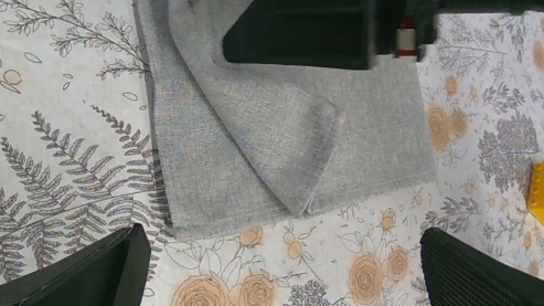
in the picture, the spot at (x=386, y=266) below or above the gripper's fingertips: below
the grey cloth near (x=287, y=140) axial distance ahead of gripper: 12.8 centimetres
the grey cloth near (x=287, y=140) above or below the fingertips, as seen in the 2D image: above
